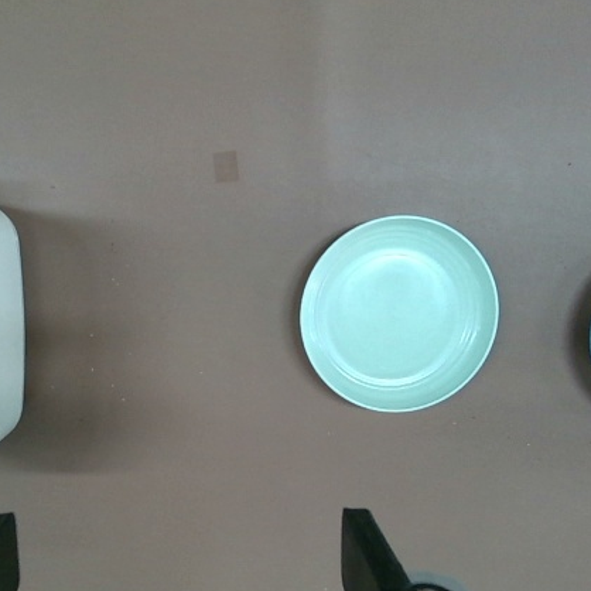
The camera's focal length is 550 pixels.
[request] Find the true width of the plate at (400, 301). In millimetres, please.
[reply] 201 mm
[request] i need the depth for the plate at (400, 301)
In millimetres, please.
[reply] 562 mm
